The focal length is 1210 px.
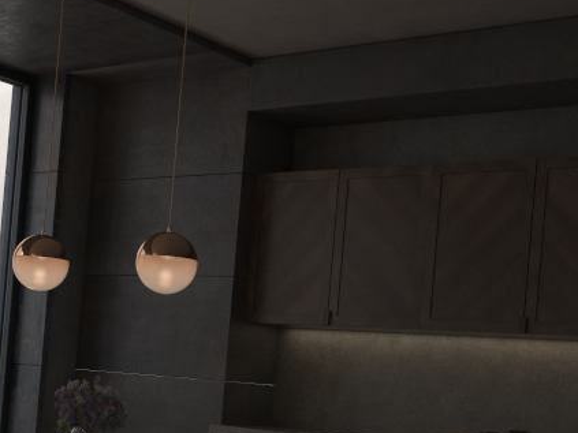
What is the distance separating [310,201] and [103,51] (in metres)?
1.45

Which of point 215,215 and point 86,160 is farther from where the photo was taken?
point 86,160

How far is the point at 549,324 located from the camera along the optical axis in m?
5.96

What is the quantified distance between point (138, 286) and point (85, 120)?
1.14 metres

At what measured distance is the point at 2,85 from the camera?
7.44 metres

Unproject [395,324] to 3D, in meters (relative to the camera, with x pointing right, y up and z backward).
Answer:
(0.56, -0.57, -6.43)

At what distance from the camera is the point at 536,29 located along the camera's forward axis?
6.13 m

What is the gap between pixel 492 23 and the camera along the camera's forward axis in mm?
6222

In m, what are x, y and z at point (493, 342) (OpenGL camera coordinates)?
(1.08, -0.67, -6.49)

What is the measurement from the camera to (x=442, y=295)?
20.7 feet

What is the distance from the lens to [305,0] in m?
6.03

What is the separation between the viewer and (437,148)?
22.6ft

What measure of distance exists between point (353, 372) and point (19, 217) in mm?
2290

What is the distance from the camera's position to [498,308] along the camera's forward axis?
6.13 meters

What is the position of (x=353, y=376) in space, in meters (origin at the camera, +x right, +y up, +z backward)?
(0.37, -0.92, -6.93)

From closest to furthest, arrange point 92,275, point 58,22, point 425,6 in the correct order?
1. point 425,6
2. point 58,22
3. point 92,275

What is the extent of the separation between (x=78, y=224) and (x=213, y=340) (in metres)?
1.29

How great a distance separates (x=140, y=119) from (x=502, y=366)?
2.69 m

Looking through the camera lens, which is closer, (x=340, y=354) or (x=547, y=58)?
(x=547, y=58)

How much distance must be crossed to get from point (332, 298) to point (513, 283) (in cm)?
104

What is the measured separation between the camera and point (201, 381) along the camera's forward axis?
273 inches

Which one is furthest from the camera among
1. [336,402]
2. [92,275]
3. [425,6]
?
[92,275]
